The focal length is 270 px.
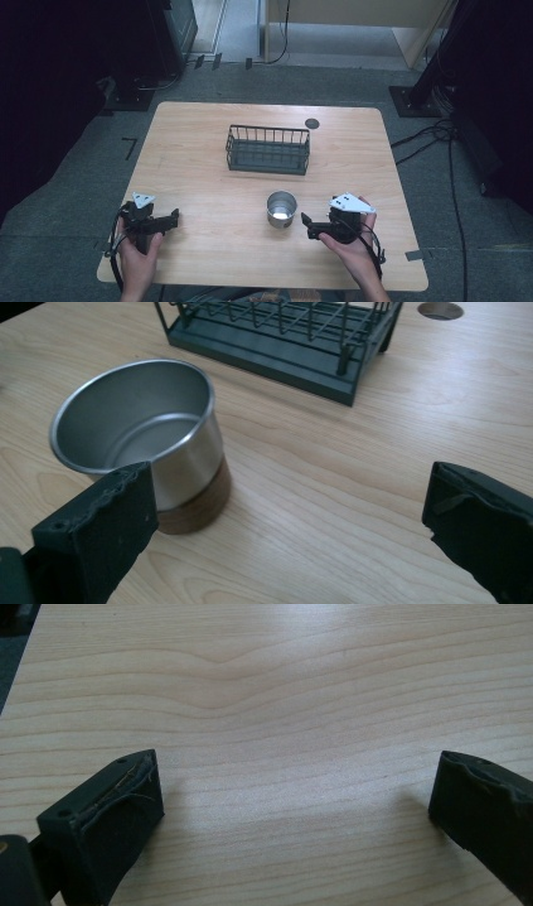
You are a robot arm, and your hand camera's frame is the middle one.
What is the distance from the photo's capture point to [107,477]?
0.076 meters

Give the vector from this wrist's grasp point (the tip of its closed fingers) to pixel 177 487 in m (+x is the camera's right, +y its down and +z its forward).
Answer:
(-0.052, 0.010, 0.021)

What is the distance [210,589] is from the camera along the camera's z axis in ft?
0.514

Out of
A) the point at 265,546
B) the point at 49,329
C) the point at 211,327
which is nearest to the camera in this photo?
the point at 265,546

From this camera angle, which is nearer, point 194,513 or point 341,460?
point 194,513

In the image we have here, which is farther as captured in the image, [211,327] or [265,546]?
[211,327]

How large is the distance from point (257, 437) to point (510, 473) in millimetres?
181

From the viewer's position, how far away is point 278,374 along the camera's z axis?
0.260 meters

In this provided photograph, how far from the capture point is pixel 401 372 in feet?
0.855

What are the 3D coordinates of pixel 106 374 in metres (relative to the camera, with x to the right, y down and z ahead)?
(-0.088, -0.043, 0.150)

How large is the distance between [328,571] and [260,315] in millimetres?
252

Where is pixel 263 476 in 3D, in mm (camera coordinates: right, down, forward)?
(-2, 17, 201)

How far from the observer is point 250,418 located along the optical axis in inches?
9.41

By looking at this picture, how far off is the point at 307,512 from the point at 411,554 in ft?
0.214

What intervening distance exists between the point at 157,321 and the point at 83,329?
0.106 m

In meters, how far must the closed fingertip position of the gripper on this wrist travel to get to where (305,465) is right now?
0.094

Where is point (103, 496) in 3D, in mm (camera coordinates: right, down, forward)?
(-39, 11, 66)

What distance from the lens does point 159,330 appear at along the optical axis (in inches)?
13.81

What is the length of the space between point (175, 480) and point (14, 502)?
0.169 m

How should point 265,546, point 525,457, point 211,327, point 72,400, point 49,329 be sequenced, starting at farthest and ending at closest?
point 49,329, point 211,327, point 525,457, point 265,546, point 72,400

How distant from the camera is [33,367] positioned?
1.062 feet

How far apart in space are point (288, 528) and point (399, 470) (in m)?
0.090

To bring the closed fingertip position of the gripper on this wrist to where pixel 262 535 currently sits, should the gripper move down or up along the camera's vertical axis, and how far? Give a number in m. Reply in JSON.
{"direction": "down", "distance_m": 0.046}

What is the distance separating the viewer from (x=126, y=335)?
35.1 centimetres

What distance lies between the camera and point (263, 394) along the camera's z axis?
10.12 inches

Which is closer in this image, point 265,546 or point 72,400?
point 72,400

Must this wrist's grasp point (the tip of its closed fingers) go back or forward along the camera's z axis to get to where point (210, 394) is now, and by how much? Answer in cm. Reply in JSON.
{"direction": "forward", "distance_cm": 1.9}
